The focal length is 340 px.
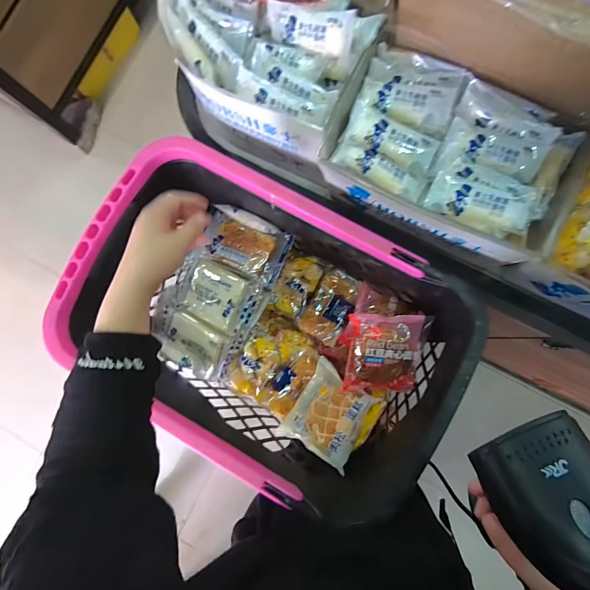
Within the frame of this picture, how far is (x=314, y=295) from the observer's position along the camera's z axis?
0.636 meters

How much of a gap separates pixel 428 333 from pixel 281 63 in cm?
44.4

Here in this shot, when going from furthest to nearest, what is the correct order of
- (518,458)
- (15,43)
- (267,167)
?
(15,43)
(267,167)
(518,458)

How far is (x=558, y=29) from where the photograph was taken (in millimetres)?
317

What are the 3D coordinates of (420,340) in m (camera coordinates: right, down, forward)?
(0.213, 0.077, 0.562)

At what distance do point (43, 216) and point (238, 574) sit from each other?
193.7cm

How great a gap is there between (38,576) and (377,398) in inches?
18.41

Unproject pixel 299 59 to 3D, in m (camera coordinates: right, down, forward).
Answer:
(0.007, -0.308, 0.458)

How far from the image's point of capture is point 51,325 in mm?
500

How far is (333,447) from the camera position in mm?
537

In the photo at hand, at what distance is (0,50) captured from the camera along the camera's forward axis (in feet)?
3.563

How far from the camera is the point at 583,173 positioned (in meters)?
0.399

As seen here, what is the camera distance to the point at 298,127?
1.482ft

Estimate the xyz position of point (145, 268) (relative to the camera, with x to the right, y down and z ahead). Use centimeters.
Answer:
(-14.6, -2.5, 34.0)

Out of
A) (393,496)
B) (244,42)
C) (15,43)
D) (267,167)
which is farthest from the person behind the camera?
(15,43)

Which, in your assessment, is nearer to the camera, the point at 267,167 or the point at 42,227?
the point at 267,167

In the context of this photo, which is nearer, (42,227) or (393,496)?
(393,496)

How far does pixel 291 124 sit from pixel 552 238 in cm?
35.1

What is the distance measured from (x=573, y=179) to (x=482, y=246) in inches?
5.11

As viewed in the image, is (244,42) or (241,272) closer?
(244,42)

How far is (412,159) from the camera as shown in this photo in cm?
44.5

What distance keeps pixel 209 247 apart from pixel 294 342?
0.232 m

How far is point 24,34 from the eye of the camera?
112.0 centimetres
